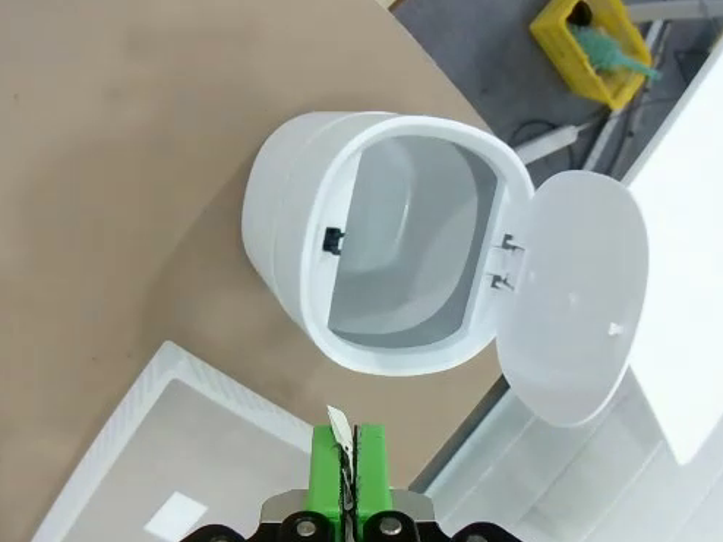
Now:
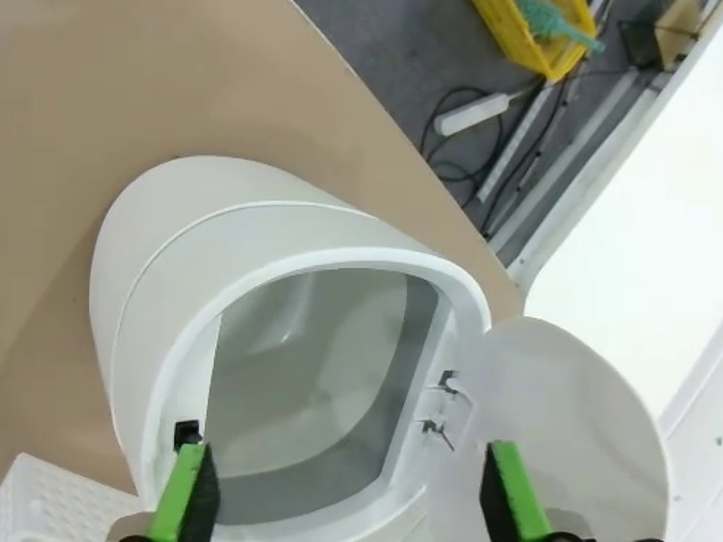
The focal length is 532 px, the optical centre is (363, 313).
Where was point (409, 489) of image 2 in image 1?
[483, 333]
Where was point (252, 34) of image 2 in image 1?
[360, 32]
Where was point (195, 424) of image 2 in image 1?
[337, 232]
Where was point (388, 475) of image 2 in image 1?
[467, 323]
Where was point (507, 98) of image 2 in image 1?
[575, 130]
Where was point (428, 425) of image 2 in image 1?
[495, 279]
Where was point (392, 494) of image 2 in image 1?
[471, 337]
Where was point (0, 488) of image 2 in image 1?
[144, 373]
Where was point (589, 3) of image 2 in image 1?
[644, 35]
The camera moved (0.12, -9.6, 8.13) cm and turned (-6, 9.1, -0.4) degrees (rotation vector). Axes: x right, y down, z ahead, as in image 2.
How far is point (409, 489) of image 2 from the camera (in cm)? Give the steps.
Same point in image 1: (483, 333)
Lens distortion: too large to triangulate
Depth by eye ≈ 22.2 cm
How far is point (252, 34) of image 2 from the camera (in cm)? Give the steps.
Same point in image 1: (360, 32)
Lens distortion: too large to triangulate
Depth by eye ≈ 22.8 cm
